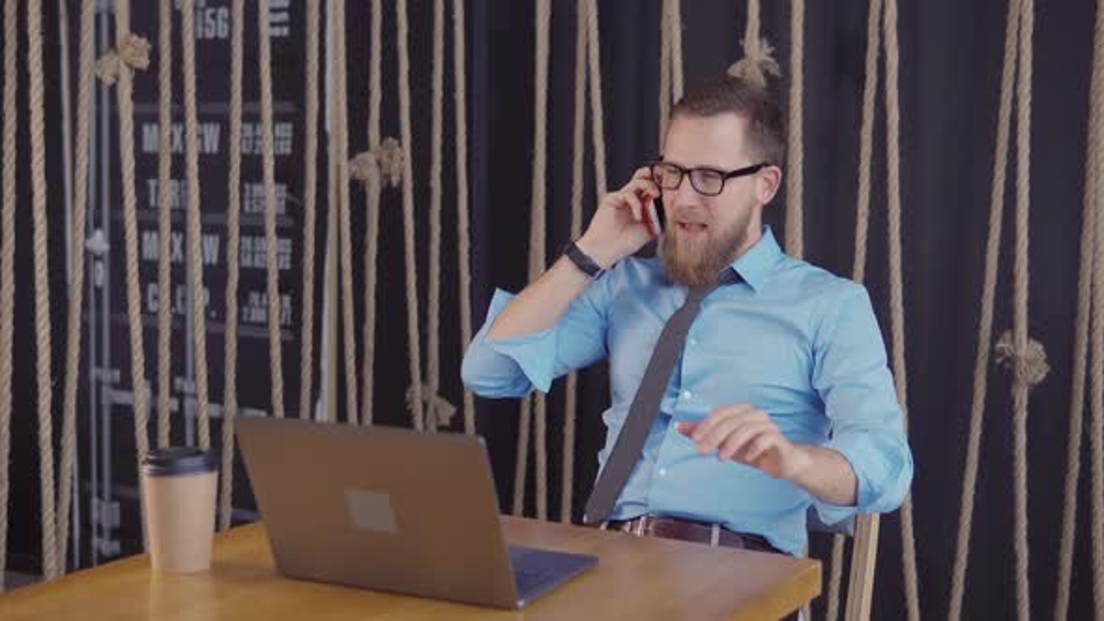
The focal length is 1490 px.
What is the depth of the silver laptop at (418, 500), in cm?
155.4
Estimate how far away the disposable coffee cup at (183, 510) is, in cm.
168.1
